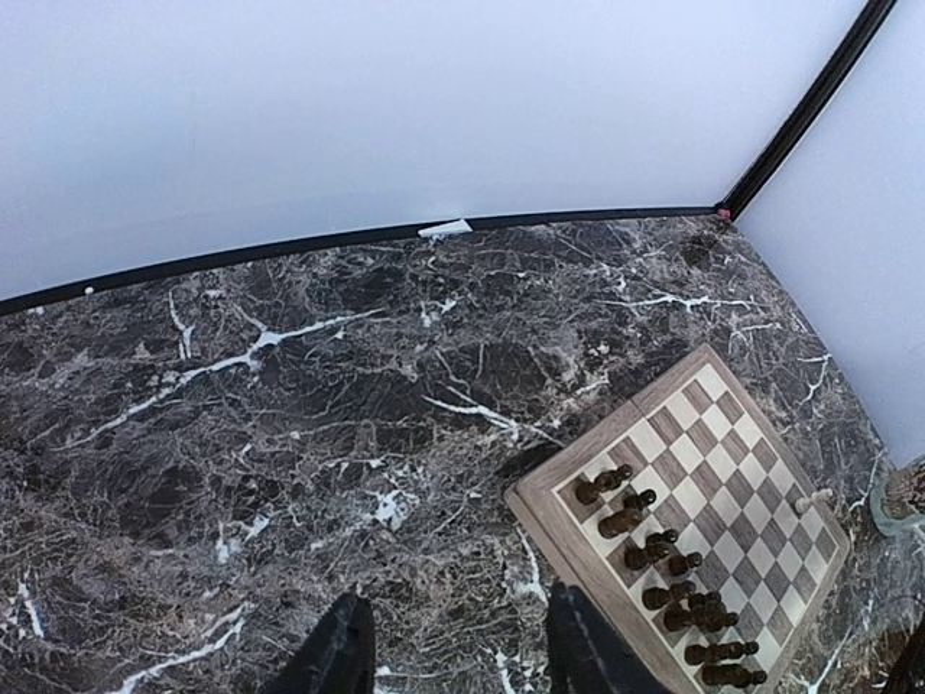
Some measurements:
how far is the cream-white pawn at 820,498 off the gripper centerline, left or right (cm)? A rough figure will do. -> 35 right
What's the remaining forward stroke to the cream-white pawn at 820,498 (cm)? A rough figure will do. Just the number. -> 21
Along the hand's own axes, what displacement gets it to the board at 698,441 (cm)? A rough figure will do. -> 22 right, then 15 down, then 27 forward
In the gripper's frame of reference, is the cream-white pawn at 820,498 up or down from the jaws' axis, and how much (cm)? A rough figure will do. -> 19 down
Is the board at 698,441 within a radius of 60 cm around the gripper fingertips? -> yes
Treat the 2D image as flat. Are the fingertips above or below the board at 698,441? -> below
